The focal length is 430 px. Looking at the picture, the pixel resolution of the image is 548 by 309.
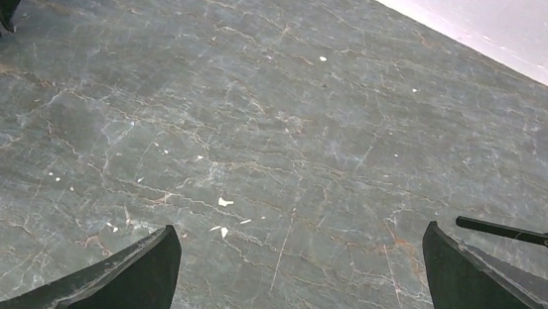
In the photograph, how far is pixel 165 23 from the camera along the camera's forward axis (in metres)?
0.45

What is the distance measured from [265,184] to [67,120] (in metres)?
0.17

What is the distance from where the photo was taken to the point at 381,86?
426 mm

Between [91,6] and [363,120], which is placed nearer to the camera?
[363,120]

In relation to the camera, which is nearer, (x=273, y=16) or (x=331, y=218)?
(x=331, y=218)

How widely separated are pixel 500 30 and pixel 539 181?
0.21 m

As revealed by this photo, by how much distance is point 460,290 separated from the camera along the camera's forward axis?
0.11 metres

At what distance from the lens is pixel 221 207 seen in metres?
0.31

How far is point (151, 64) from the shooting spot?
406 mm

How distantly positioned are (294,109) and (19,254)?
235mm

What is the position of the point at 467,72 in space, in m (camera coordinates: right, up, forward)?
(0.212, 0.089, 0.462)

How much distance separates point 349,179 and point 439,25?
0.941ft

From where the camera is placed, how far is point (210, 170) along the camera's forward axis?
0.33 m

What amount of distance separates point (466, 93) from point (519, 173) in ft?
0.35

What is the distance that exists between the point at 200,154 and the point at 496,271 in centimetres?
27.2

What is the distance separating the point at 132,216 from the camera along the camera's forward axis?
0.30 metres

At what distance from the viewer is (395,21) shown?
1.675ft

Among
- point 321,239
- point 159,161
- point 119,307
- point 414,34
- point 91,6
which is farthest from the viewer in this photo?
point 414,34

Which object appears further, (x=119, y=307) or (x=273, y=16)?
(x=273, y=16)

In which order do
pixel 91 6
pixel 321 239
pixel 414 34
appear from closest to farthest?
pixel 321 239 → pixel 91 6 → pixel 414 34

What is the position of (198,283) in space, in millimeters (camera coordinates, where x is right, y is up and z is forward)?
(-48, -83, 273)

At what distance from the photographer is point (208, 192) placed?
32.0 cm

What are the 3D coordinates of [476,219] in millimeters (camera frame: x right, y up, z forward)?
(164, -52, 332)
